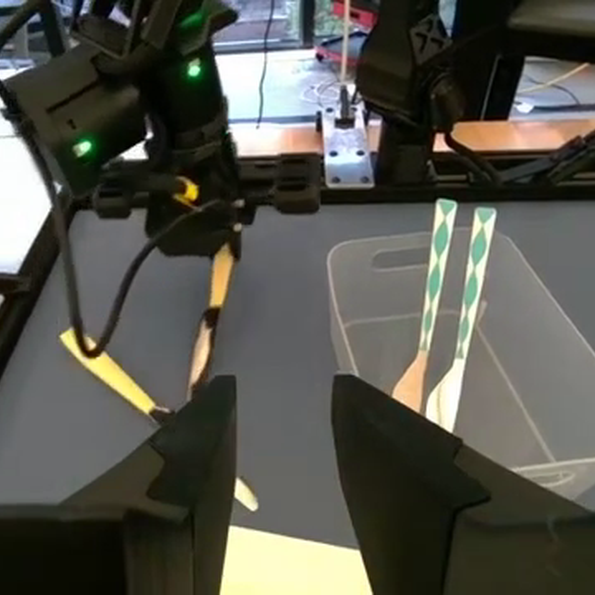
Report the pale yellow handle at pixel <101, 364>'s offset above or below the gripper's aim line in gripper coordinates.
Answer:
Down by 138 mm
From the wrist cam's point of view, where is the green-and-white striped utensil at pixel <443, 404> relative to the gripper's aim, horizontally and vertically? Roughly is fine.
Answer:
Right by 128 mm, then down by 127 mm
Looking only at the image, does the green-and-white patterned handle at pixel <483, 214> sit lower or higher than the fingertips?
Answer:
Higher
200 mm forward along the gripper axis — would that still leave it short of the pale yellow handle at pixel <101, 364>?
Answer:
Yes
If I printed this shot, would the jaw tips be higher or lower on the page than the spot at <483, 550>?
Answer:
Higher
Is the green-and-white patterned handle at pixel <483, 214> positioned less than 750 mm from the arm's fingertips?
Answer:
Yes
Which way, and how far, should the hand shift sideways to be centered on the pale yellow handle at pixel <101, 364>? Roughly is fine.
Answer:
Left by 117 mm
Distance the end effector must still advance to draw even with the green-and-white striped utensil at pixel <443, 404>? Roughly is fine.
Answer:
212 mm
